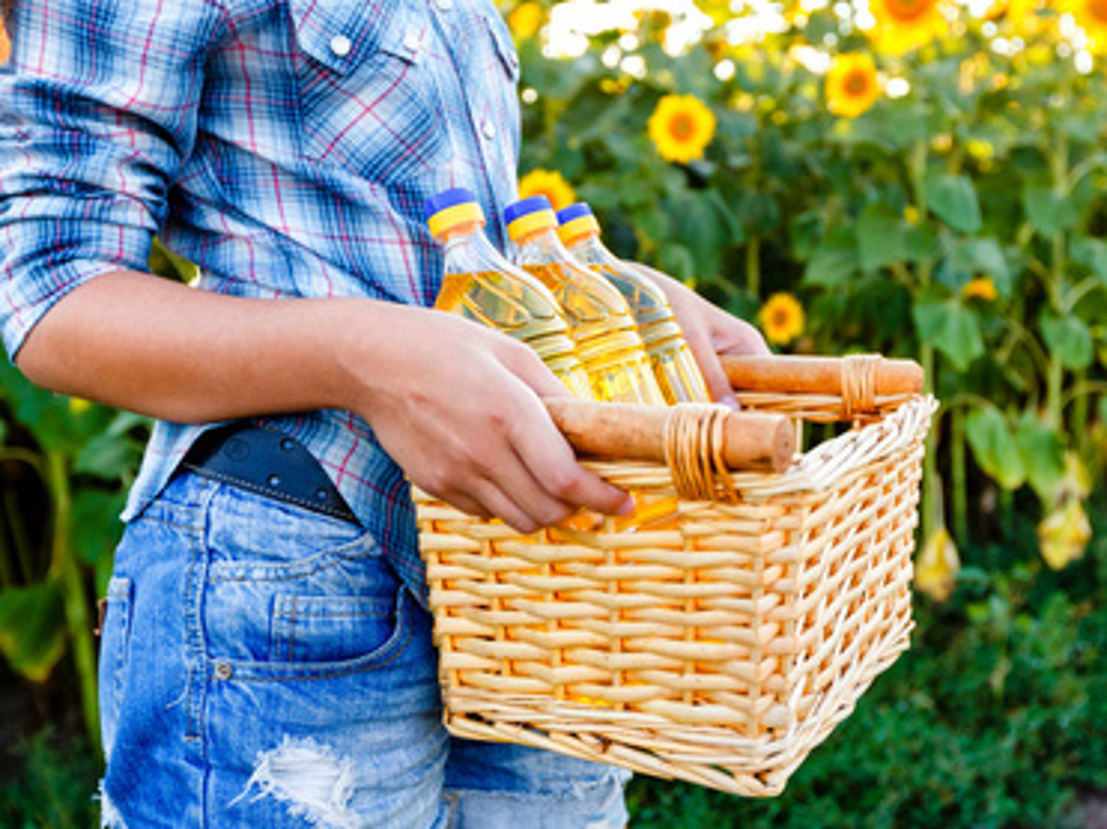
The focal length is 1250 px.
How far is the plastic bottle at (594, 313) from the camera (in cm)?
84.0
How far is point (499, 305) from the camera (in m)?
0.778
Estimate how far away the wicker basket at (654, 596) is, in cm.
71.6
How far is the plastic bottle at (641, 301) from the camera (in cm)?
91.2
